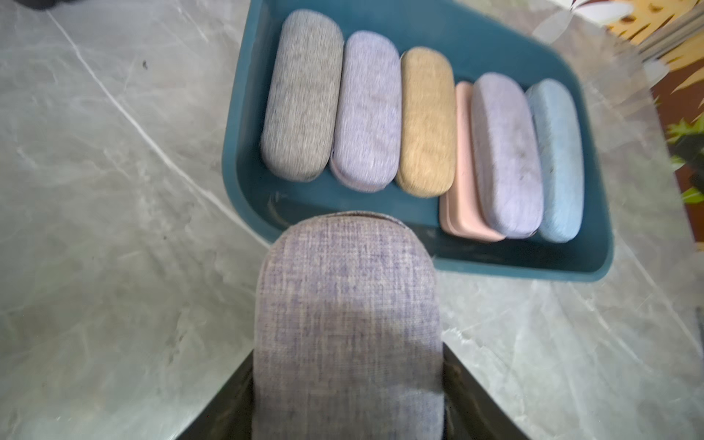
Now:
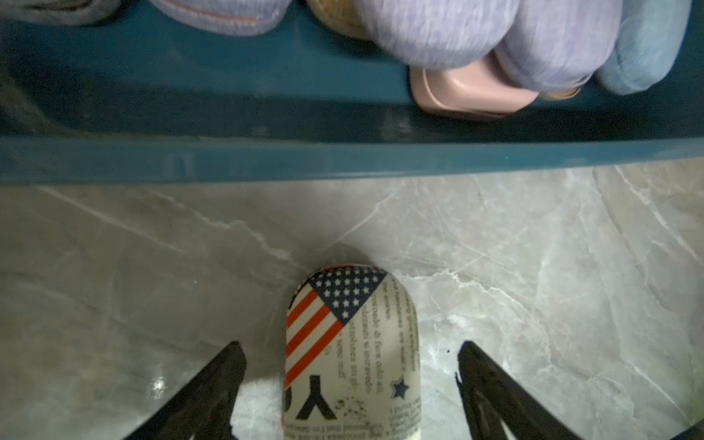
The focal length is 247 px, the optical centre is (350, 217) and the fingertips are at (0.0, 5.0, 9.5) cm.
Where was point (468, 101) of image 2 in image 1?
[470, 233]
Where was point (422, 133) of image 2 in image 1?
[443, 242]
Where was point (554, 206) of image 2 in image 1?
[524, 301]
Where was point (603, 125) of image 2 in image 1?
[547, 256]
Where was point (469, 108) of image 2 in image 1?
[470, 236]
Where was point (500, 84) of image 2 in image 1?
[486, 229]
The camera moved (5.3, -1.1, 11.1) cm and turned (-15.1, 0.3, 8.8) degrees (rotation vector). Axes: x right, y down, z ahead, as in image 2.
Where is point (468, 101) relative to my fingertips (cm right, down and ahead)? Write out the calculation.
Same point in image 1: (470, 233)
Lens distortion: small, but non-square pixels can throw off triangulation
Depth: about 12.6 cm
Right of the camera: about 6.0 cm
Down from the camera: about -5.5 cm
Offset = (right, down, depth) - fingertips = (6.0, -5.5, 12.6) - (0.0, 5.0, 9.5) = (6.0, -10.5, 3.1) cm
Would the fingertips close on that exact spot? no
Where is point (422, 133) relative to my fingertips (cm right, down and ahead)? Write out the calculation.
Same point in image 1: (443, 242)
Lens distortion: small, but non-square pixels can throw off triangulation
Depth: about 14.6 cm
Right of the camera: about 4.3 cm
Down from the camera: about -4.7 cm
Offset = (right, down, depth) - fingertips = (4.3, -4.7, 14.6) - (0.0, 5.0, 9.5) = (4.3, -9.7, 5.1) cm
Would the fingertips close on that exact spot? no
